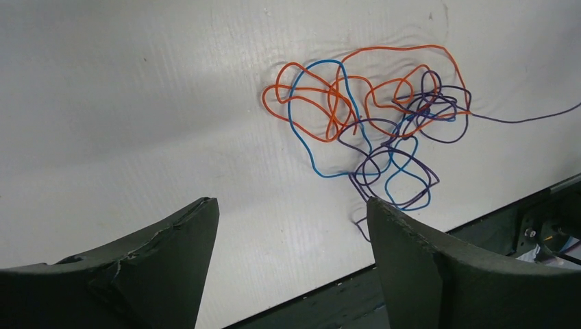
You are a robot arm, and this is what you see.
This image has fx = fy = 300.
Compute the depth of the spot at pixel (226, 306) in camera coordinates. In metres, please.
0.263 m
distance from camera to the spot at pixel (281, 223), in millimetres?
252 mm
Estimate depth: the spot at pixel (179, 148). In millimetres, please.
199 mm
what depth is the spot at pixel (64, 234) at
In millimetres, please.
192 mm
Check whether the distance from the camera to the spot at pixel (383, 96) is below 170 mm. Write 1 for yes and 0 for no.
0
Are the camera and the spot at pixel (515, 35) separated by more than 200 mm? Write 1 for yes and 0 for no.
1
